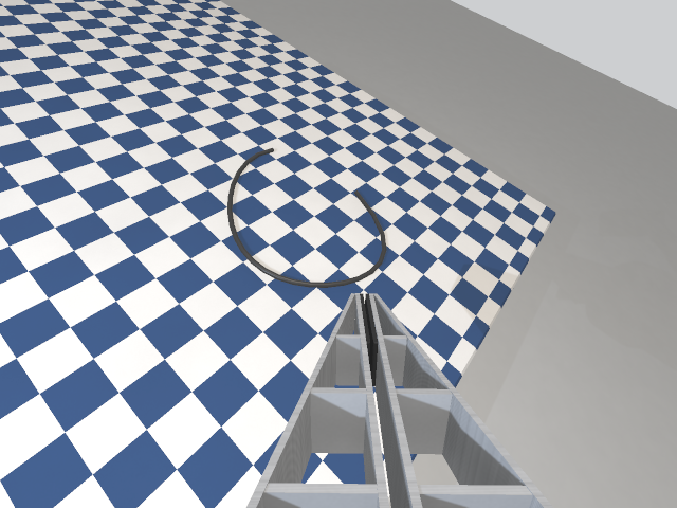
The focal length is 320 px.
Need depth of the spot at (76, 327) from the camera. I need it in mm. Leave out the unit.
177
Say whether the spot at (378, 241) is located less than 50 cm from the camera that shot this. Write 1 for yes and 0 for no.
1
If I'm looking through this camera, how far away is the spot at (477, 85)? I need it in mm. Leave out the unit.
2396
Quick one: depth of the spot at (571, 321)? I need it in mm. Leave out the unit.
1178
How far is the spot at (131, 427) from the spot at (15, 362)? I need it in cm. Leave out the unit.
6.8
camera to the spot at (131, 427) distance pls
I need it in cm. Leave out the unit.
15.5
